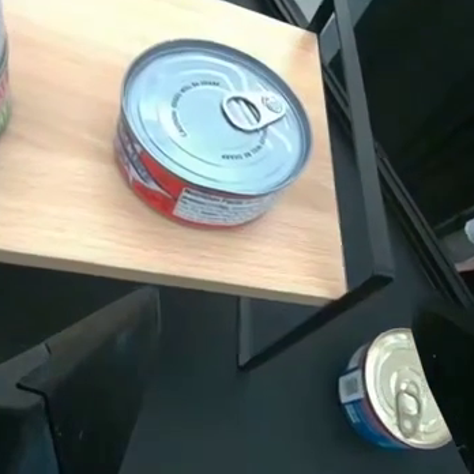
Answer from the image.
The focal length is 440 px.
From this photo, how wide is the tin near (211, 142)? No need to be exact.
Approx. 8 cm.
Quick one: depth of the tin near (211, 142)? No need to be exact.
Approx. 19 cm.
